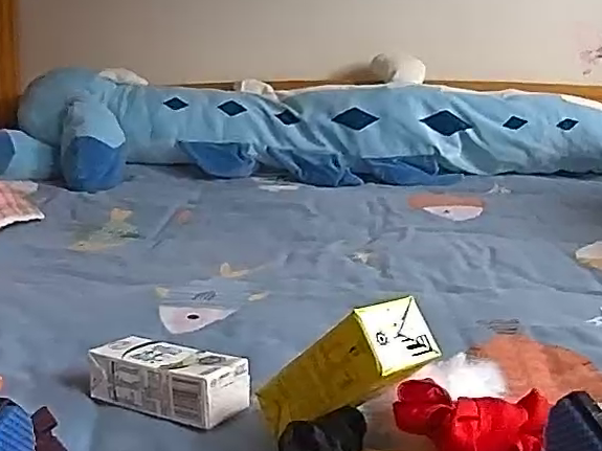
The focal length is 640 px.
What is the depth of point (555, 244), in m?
0.849
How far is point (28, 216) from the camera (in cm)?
98.7
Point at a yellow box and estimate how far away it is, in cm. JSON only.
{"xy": [378, 342], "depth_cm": 33.0}
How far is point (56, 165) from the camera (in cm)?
125.6
